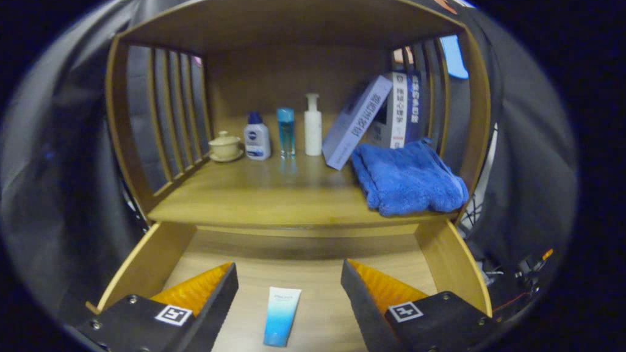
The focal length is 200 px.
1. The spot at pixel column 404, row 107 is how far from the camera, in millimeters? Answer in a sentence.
The camera is separated from the spot at pixel column 404, row 107 by 368 millimeters.
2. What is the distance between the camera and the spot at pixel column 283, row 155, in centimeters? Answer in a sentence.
In this image, the depth of the spot at pixel column 283, row 155 is roughly 50.9 centimeters.
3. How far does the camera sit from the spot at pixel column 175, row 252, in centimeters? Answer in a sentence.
The camera sees the spot at pixel column 175, row 252 at a depth of 28.5 centimeters.
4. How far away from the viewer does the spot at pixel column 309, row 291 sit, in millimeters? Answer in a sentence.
In this image, the depth of the spot at pixel column 309, row 291 is roughly 261 millimeters.
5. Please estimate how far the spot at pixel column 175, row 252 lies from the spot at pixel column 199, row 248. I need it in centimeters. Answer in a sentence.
In the real scene, the spot at pixel column 175, row 252 and the spot at pixel column 199, row 248 are separated by 5.3 centimeters, point to point.
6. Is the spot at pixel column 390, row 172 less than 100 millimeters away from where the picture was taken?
No.
